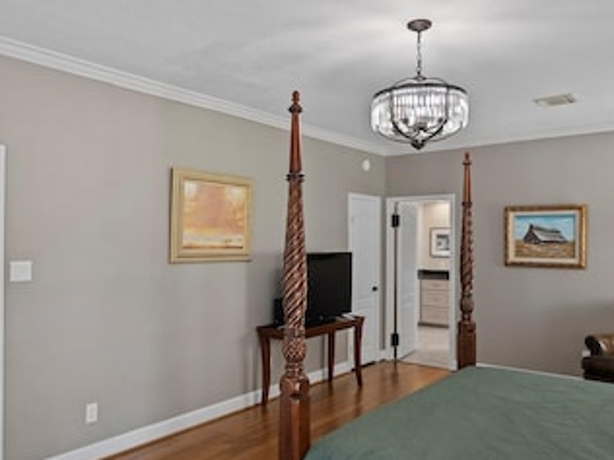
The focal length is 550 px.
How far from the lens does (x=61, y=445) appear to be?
3.37 m

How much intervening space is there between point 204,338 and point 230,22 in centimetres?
247

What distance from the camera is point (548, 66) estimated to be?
3485 millimetres

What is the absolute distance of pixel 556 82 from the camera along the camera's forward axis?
3822 millimetres

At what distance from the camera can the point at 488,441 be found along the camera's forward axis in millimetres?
2236

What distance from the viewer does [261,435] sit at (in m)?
4.02

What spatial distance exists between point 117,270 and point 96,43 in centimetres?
145

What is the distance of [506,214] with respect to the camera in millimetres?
5652

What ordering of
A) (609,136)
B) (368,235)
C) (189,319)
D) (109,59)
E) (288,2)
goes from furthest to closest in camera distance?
(368,235), (609,136), (189,319), (109,59), (288,2)

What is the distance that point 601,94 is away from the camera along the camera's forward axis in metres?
4.12

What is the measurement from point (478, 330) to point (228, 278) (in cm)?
288

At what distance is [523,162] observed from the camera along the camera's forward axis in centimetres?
560

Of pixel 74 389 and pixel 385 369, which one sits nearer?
pixel 74 389

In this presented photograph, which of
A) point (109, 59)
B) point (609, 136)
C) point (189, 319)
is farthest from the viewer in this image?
point (609, 136)

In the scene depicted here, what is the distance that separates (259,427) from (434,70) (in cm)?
288

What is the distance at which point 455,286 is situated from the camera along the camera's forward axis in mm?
6040

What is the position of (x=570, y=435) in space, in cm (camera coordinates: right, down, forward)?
(111, 87, 231)

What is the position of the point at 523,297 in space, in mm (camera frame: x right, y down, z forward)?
(2186, 687, 5554)

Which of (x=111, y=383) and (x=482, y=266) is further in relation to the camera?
(x=482, y=266)

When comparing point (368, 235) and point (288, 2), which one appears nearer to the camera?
point (288, 2)

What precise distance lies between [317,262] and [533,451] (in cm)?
293

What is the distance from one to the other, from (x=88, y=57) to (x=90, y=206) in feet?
3.03

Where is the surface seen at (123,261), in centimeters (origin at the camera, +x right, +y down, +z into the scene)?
(-125, 21, 371)
